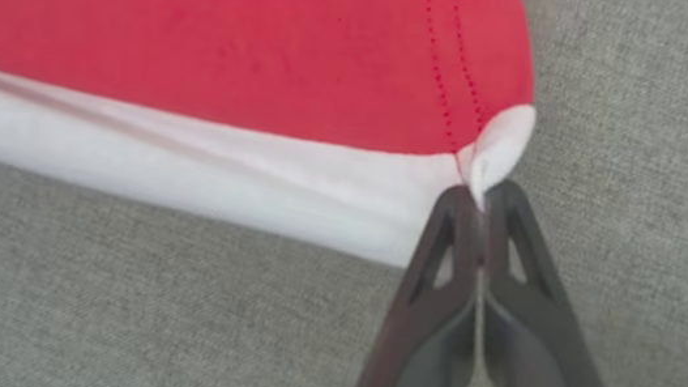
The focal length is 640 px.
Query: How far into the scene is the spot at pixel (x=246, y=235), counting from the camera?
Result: I'd estimate 0.146 m.
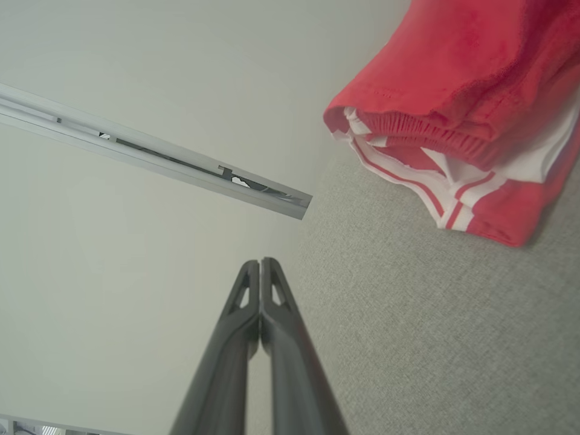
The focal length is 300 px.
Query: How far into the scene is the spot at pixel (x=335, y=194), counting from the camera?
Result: I'd estimate 0.410 m.
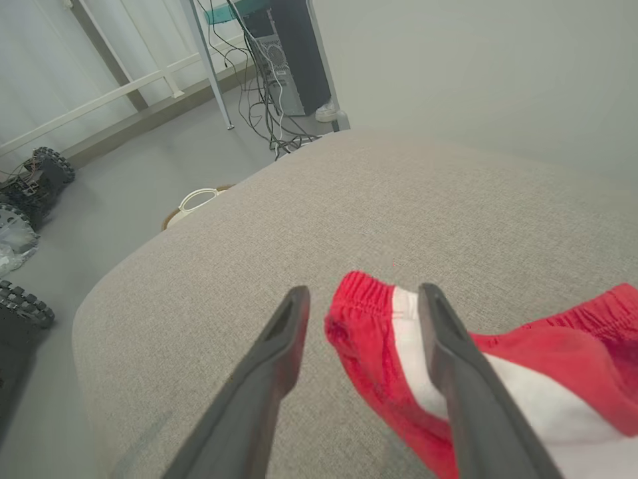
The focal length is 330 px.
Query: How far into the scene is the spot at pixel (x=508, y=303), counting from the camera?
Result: I'd estimate 0.199 m.
